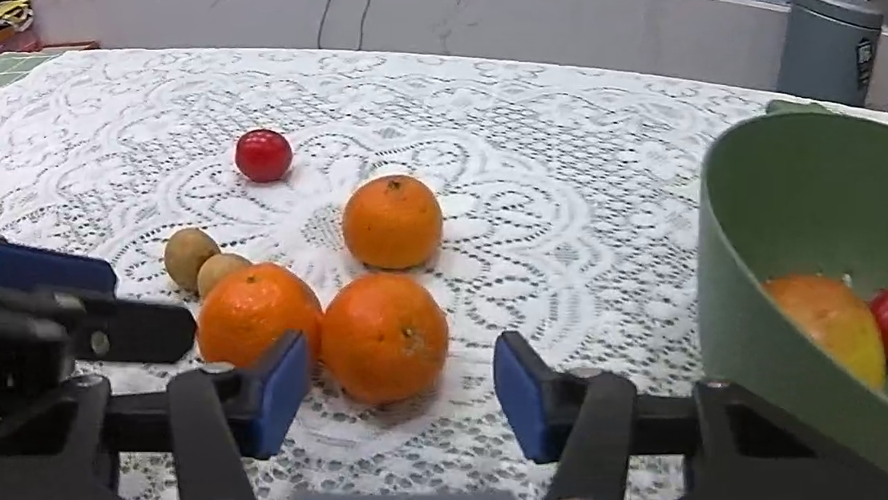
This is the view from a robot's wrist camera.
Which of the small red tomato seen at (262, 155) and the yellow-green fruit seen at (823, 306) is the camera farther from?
the small red tomato

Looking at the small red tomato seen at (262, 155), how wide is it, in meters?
approx. 0.033 m

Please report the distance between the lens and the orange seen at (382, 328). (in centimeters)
approx. 18.8 cm

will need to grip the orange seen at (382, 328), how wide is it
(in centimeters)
approx. 4.2 cm

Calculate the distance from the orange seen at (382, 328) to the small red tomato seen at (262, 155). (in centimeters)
approx. 17.3 cm

